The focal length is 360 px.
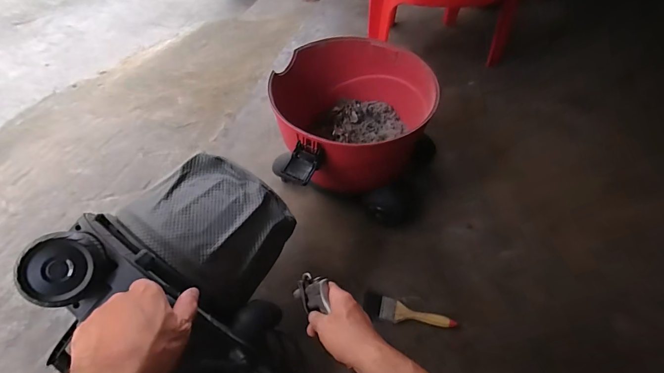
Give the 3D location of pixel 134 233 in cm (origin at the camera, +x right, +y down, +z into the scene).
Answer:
(-27.7, 6.6, 50.2)

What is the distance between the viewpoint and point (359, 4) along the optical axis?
5.574 ft

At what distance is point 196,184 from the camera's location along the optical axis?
0.553 meters

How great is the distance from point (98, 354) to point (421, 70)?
0.745m

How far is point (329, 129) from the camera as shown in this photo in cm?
95.6

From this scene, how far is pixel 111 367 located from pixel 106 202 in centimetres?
84.1

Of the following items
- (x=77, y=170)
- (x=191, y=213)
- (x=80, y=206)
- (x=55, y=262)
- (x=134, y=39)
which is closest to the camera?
(x=55, y=262)

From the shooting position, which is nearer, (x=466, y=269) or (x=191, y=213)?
(x=191, y=213)

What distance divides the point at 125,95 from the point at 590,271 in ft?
5.414

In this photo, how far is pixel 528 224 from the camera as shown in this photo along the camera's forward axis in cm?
90.5

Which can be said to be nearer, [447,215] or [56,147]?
[447,215]

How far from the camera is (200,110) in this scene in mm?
1215

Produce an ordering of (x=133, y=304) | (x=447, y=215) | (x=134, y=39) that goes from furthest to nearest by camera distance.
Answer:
(x=134, y=39) > (x=447, y=215) > (x=133, y=304)

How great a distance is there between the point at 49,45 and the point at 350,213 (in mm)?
2298

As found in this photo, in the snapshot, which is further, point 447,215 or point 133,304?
point 447,215

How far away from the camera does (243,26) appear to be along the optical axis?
1.698m

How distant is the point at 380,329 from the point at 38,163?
4.042 ft

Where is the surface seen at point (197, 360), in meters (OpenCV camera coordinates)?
(-0.163, 0.211, 0.433)

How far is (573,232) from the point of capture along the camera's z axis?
0.837 meters

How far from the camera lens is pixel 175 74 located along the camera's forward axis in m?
1.457

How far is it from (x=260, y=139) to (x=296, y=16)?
0.833m

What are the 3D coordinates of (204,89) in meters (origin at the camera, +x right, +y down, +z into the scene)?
(-0.472, -0.359, 1.318)

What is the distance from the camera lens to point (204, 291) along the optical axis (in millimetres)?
491
